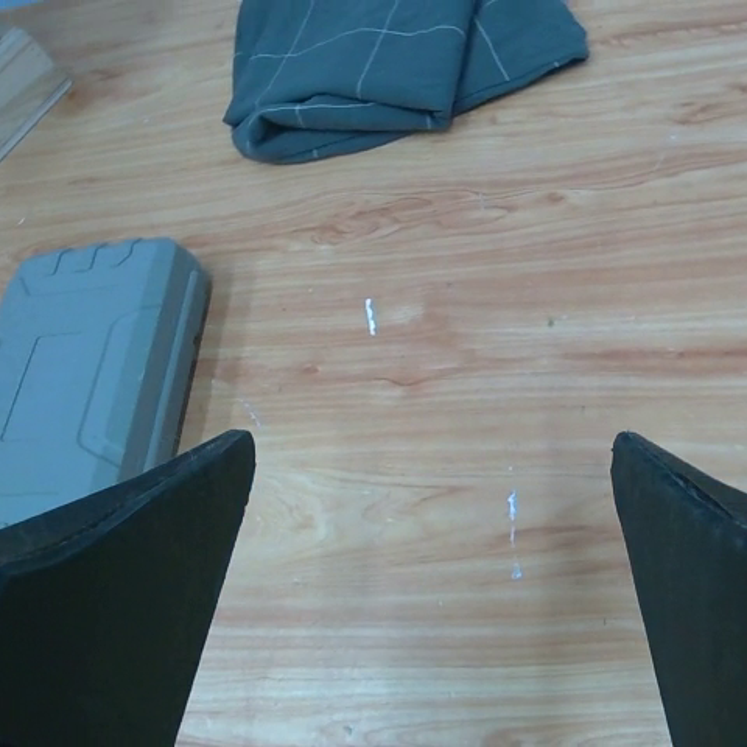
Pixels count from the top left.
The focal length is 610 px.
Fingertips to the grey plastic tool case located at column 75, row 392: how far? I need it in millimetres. approx. 268 millimetres
